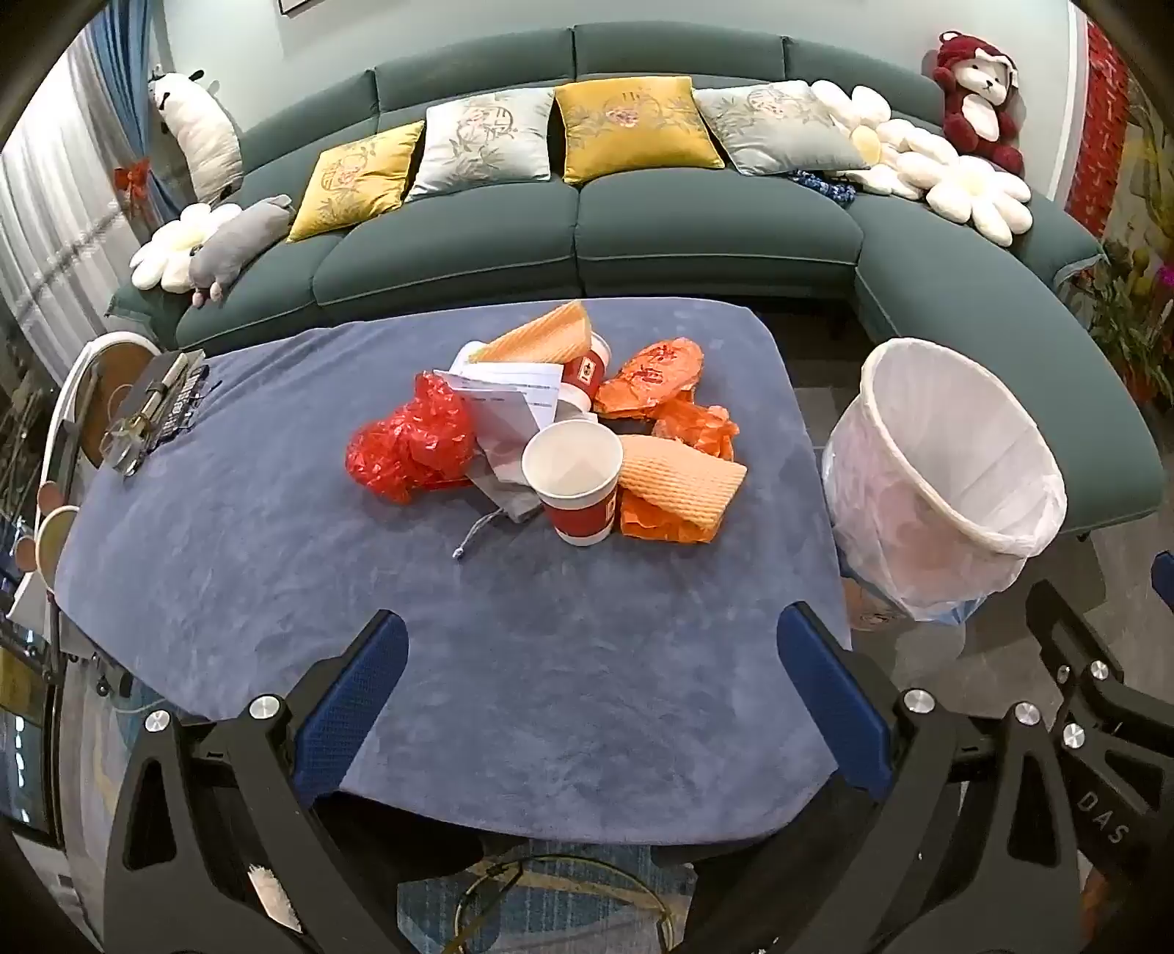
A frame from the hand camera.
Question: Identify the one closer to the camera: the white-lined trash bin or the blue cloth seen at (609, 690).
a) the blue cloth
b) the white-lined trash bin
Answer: a

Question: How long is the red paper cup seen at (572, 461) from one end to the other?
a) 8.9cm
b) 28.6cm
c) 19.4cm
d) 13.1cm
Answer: a

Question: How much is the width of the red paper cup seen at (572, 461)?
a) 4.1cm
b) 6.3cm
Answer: b

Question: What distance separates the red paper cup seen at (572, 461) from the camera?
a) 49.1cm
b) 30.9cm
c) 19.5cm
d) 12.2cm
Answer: b

